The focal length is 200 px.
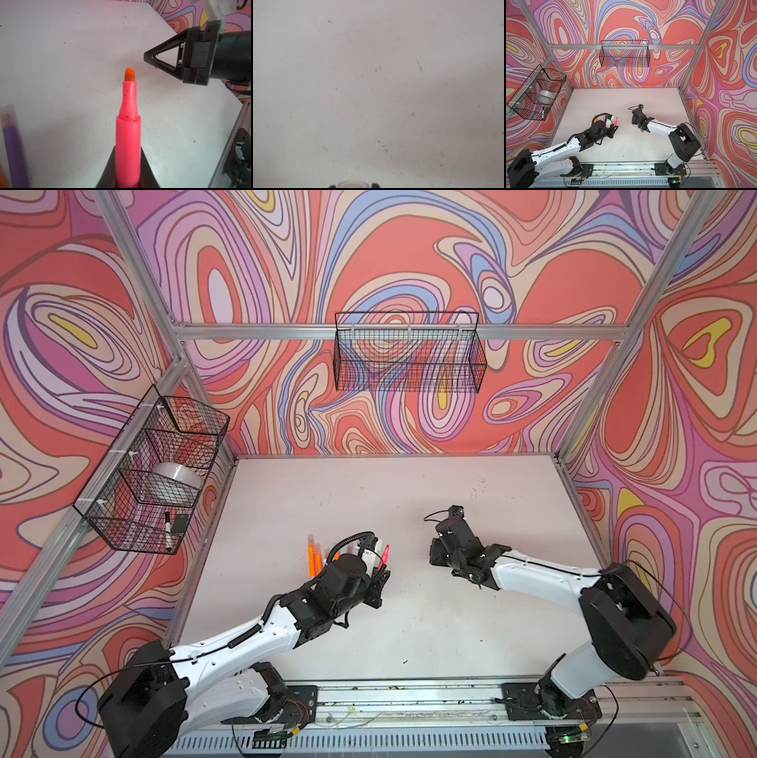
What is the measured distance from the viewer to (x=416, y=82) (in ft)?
0.73

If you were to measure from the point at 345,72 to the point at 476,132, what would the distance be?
0.490ft

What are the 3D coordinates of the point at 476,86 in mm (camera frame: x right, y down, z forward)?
(90, -7, 207)

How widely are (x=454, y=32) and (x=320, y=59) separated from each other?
16.5cm

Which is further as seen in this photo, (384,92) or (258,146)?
(258,146)

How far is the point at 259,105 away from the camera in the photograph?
269 mm

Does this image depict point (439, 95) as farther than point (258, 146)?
No

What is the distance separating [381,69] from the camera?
23.7 centimetres

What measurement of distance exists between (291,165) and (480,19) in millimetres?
259

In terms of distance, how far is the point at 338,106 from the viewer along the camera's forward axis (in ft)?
0.78

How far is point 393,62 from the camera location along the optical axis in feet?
0.77

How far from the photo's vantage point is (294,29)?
294 millimetres

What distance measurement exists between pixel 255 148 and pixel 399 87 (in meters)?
0.20

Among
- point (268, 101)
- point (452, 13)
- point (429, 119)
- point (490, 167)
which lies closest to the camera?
point (490, 167)

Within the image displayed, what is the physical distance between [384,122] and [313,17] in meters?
0.19

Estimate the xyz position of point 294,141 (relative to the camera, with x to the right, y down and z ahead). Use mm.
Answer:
(-104, 54, 238)

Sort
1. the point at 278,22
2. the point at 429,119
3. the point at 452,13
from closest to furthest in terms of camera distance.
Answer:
the point at 429,119
the point at 452,13
the point at 278,22

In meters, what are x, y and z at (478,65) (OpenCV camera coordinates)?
(0.096, -0.027, 0.212)

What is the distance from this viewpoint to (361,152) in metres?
0.21

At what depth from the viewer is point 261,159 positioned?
0.796ft

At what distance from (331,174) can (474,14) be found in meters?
0.22

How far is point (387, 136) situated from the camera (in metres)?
0.21
